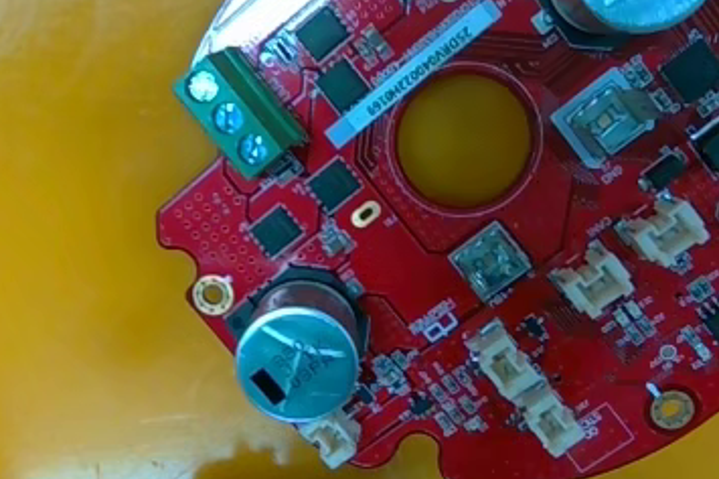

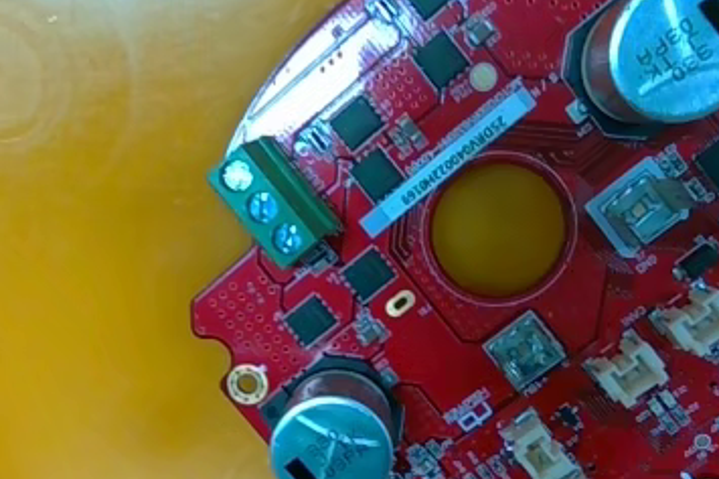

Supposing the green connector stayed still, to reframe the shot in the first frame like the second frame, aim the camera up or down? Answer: Up
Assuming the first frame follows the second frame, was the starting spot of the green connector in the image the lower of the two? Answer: Yes
